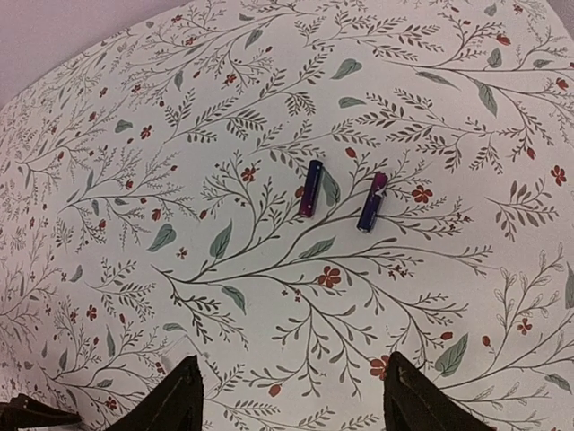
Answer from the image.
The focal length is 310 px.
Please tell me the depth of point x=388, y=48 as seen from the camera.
0.250m
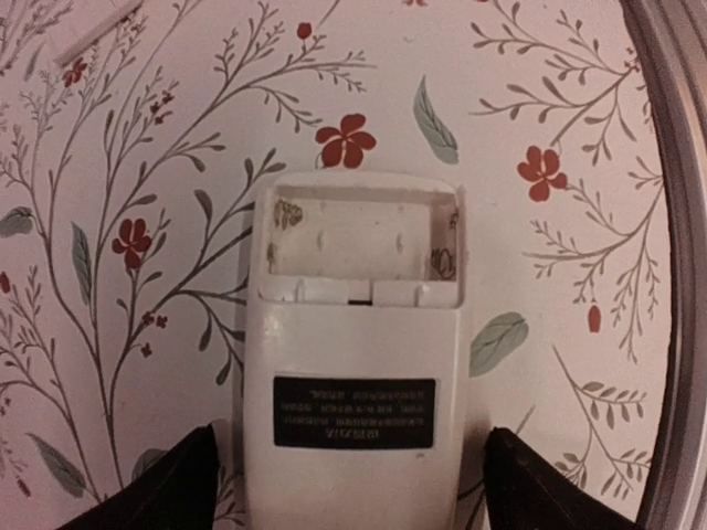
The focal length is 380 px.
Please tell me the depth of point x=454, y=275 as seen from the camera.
0.090m
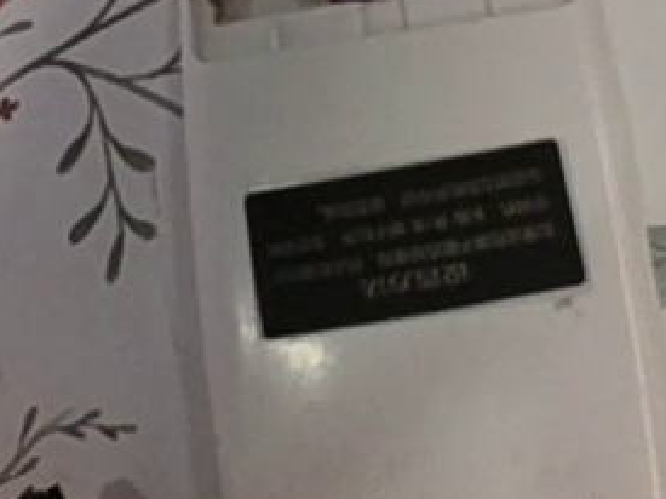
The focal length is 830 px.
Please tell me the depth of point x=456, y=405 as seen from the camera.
0.089m
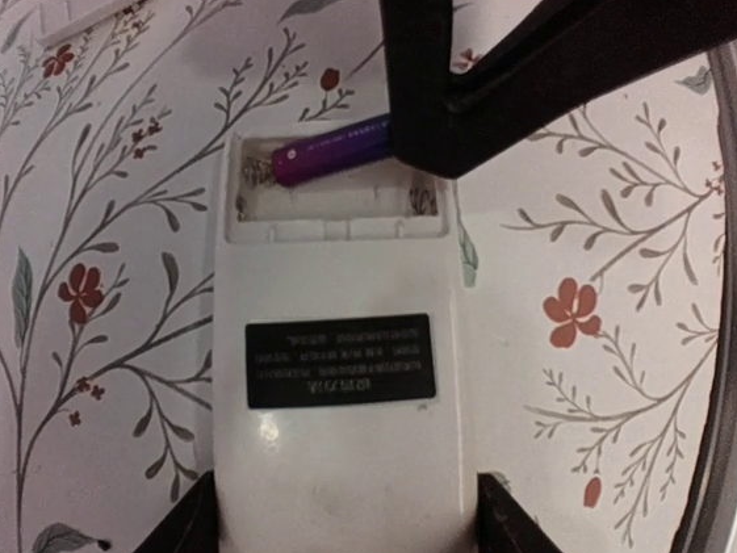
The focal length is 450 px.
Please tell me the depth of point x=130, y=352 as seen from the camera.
0.101m
